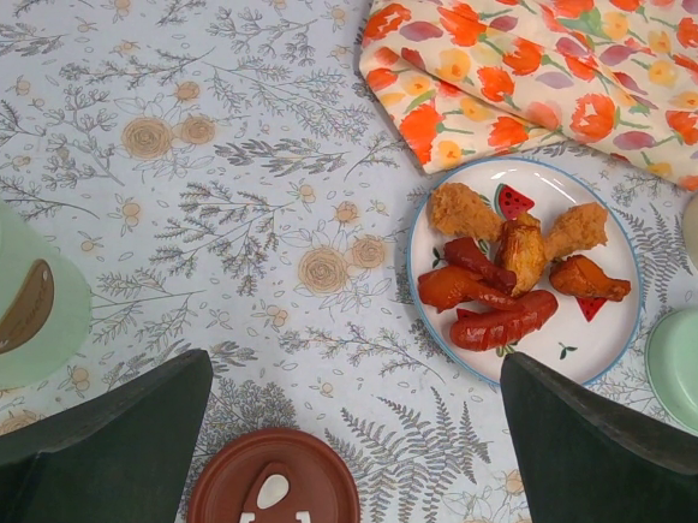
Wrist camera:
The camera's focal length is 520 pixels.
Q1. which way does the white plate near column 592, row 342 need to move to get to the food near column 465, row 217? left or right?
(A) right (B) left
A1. B

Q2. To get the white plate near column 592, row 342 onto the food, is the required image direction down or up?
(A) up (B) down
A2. A

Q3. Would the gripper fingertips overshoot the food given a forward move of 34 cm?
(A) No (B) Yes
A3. B

